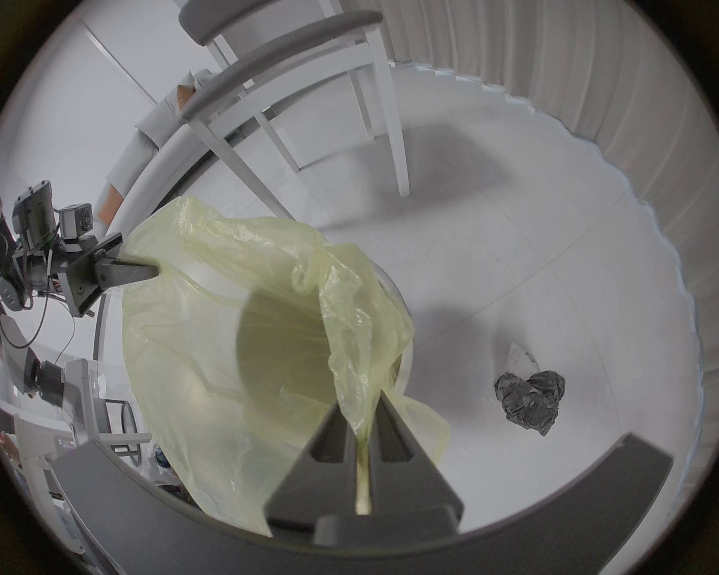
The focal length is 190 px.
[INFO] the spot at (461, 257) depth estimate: 418 millimetres
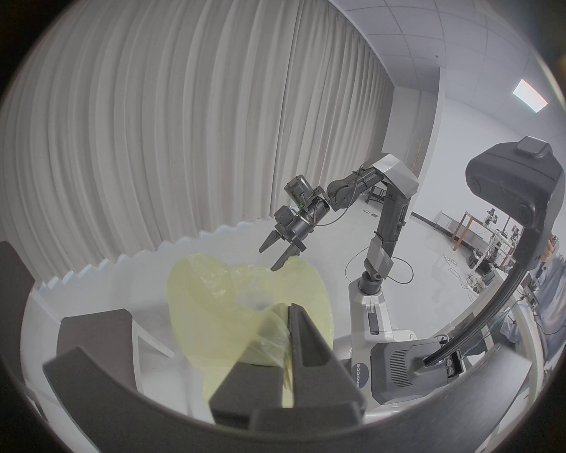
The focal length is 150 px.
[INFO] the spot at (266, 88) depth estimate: 1005 millimetres
